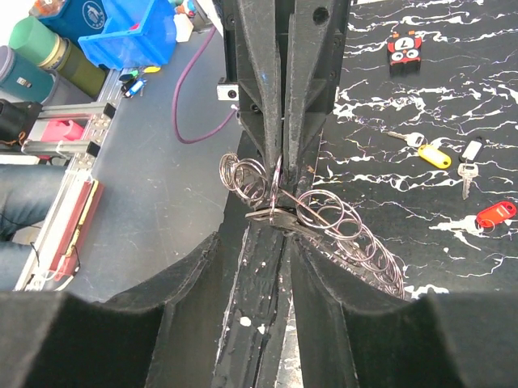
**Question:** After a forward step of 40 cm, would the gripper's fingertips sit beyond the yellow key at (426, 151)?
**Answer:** yes

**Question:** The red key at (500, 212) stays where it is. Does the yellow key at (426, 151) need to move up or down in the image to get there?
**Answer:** down

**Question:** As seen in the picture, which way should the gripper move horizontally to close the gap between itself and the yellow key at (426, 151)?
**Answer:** right

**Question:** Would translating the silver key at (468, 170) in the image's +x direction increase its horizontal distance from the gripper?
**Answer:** yes

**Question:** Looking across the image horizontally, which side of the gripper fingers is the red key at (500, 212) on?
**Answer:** right

